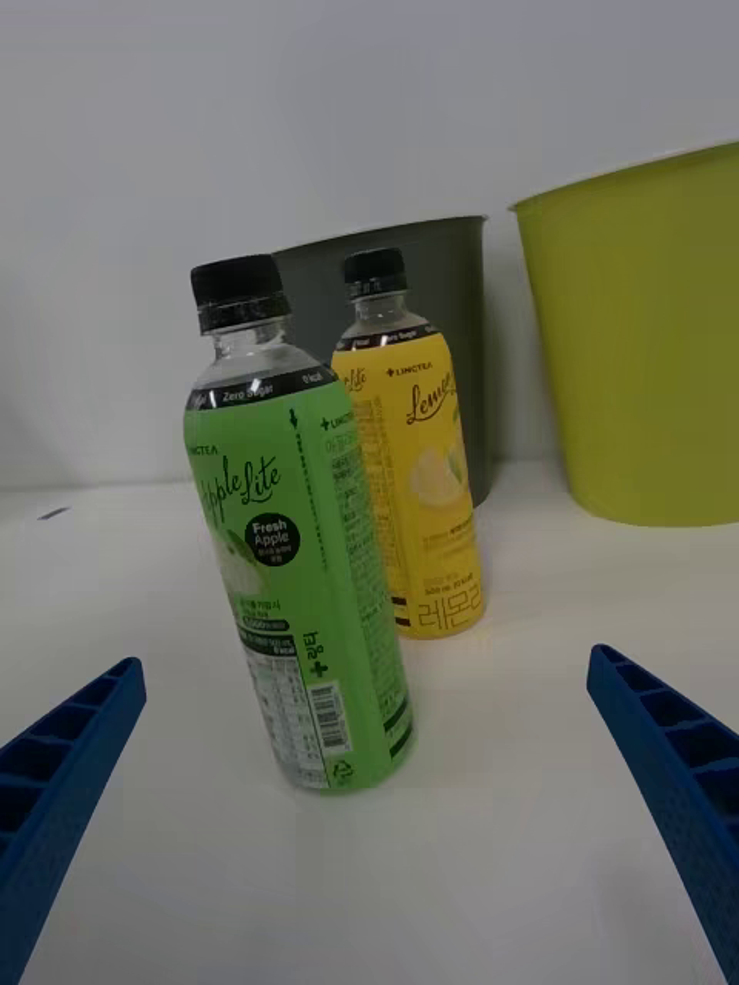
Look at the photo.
<question>Quick check: the green bottle located at (x=297, y=540) wider than 0.03 metres?</question>
<answer>yes</answer>
<question>Find the depth of the yellow bottle located at (x=410, y=477). (in metres)</question>
<answer>The yellow bottle located at (x=410, y=477) is at a depth of 0.306 metres.</answer>
<question>Please tell me how long the green bottle located at (x=297, y=540) is. (in metres)</question>
<answer>The length of the green bottle located at (x=297, y=540) is about 0.203 metres.</answer>
